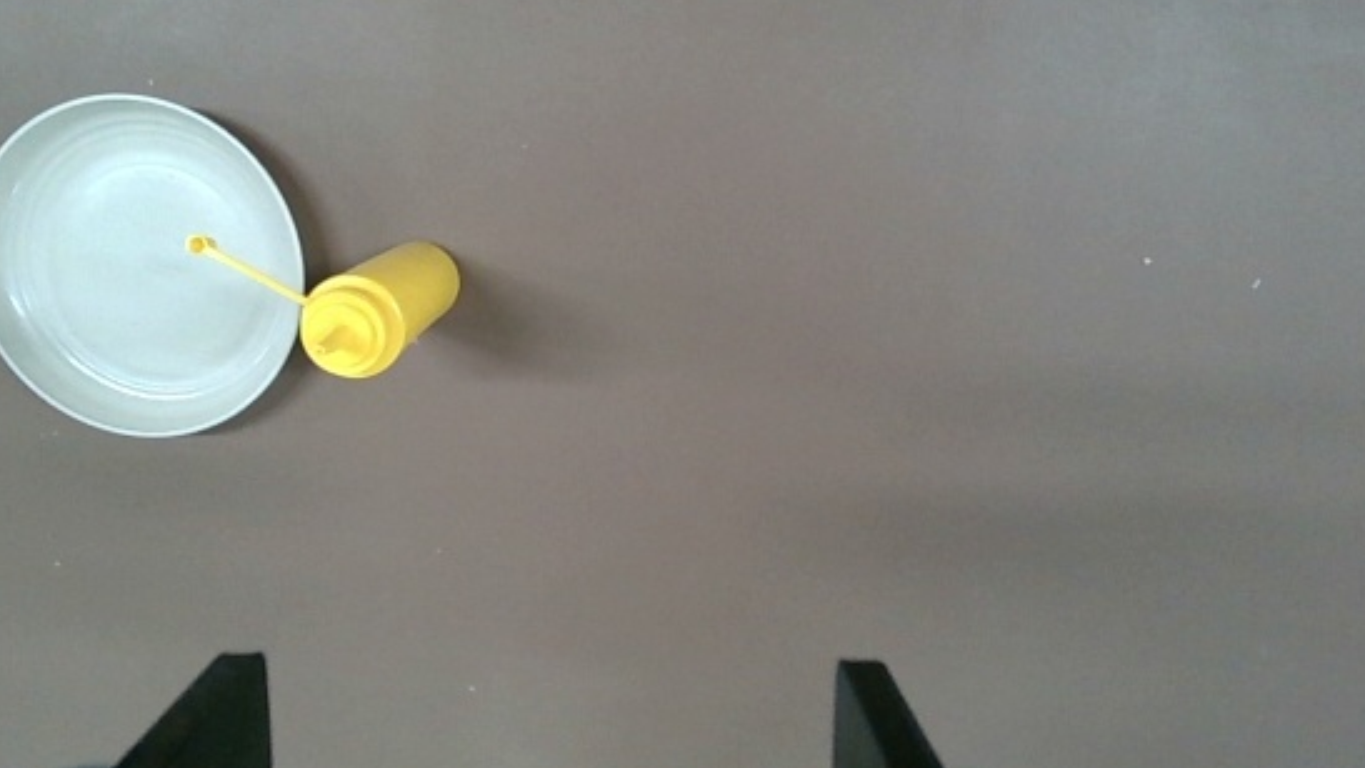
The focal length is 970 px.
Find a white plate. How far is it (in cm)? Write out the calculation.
Pixel: (126, 326)
Edge pixels: (10, 140), (261, 391)
Apparent span = √((261 - 10)² + (391 - 140)²) = 355 px
Physical span ≈ 19.8 cm
Distance from the camera = focal length · physical span / apparent span = 970 · 19.8 / 355 = 54.1 cm
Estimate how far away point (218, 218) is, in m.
0.559
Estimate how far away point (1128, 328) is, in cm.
55.5
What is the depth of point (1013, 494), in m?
0.576
